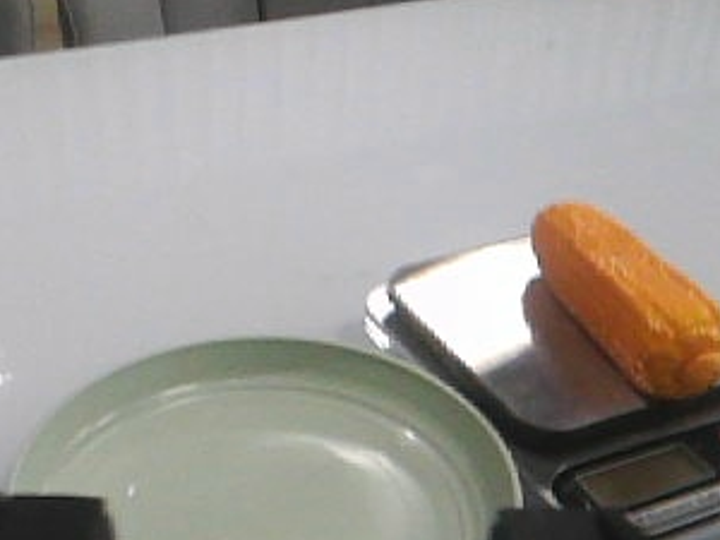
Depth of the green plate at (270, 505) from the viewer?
475 mm
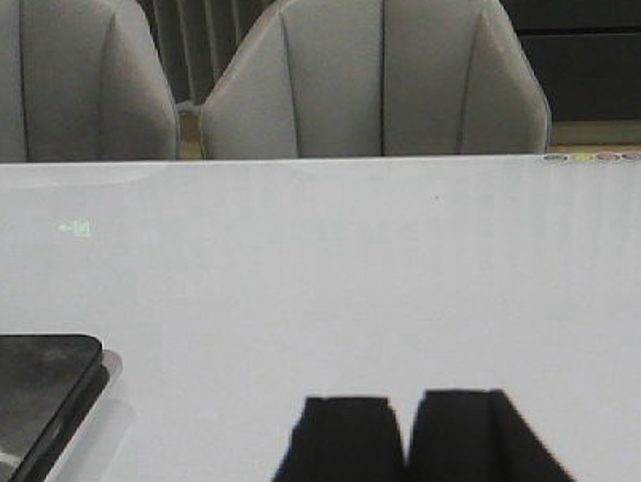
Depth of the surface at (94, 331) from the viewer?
554 mm
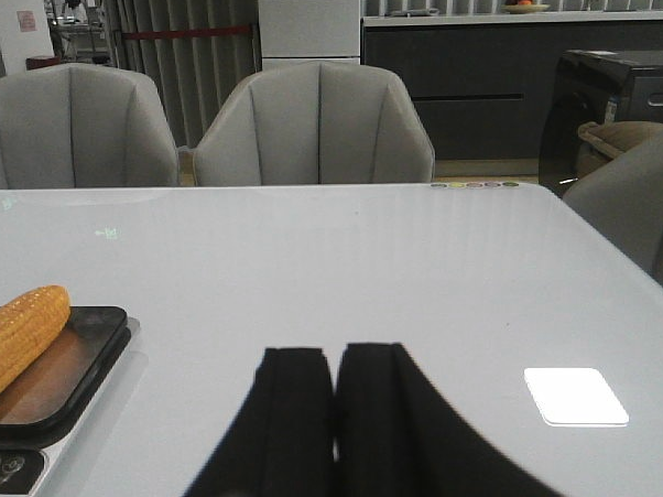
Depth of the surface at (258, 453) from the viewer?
81 mm
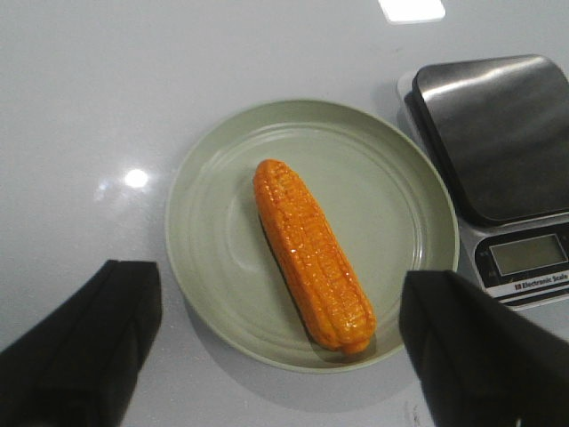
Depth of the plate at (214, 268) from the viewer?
289 mm
